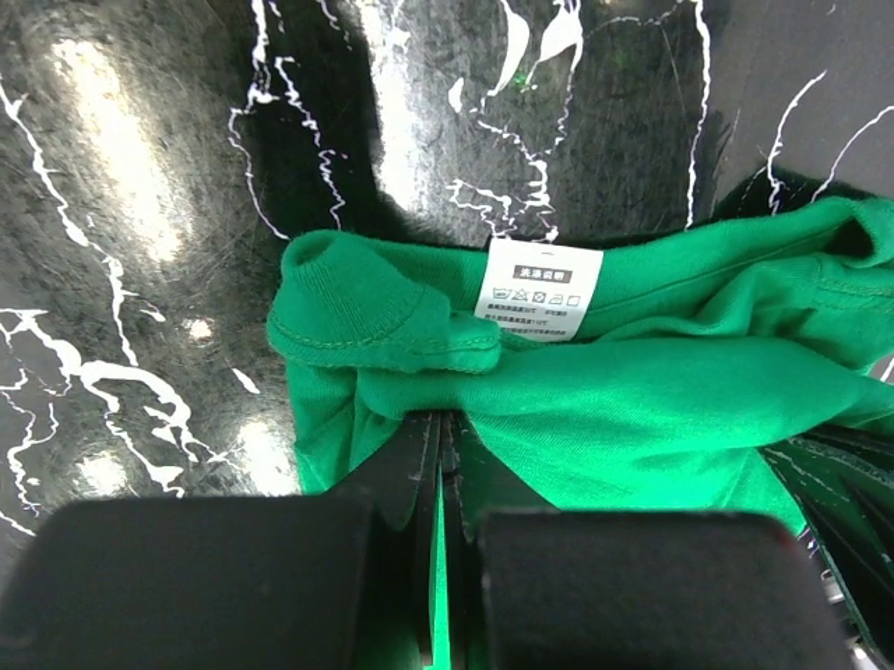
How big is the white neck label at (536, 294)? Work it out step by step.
Real size ~ 2.6 cm
Edges: (526, 338), (548, 244)
Size in the image = sqrt((548 - 526)**2 + (338 - 244)**2) = 97 px
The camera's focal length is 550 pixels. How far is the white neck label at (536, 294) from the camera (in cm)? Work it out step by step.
Depth = focal length * real size / size in the image = 550 * 2.6 / 97 = 14.7 cm
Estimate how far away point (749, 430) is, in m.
0.146
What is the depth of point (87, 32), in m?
0.089
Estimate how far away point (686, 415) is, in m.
0.140
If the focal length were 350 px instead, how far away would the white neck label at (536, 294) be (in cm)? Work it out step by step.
Depth = focal length * real size / size in the image = 350 * 2.6 / 97 = 9.4 cm
